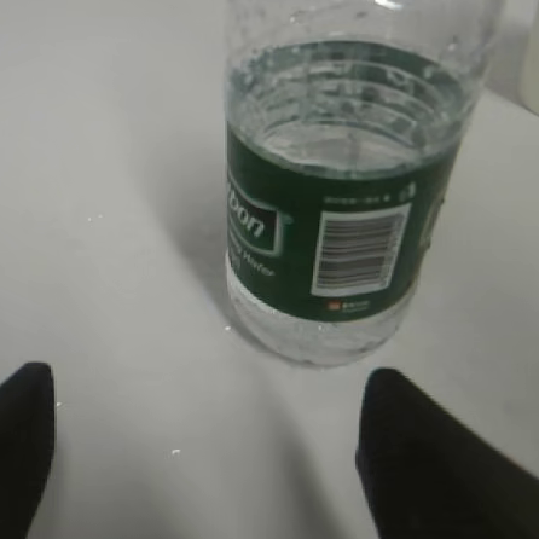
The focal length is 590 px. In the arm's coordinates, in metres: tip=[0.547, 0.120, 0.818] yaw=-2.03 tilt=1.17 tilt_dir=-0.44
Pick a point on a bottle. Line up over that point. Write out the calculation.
Bottle: at (316, 183)
Where the gripper would land: (220, 494)
Offset right in the image ≈ 0.024 m
Offset up in the image ≈ 0.035 m
Image right, in the arm's axes = (cos(yaw), sin(yaw)) = (cos(-2.03), sin(-2.03)) = (-0.443, -0.896)
Image up, in the arm's axes = (-sin(yaw), cos(yaw)) = (0.896, -0.443)
Move = offset right × image right + offset up × image up = 0.024 × (-0.443, -0.896) + 0.035 × (0.896, -0.443) = (0.021, -0.037) m
Goal = tip + move = (0.547, 0.120) + (0.021, -0.037) = (0.568, 0.083) m
Distance to move = √(0.021² + (-0.037)²) = 0.043 m
Lined up already (within 0.02 m)? 0.043 ≥ 0.02, so no
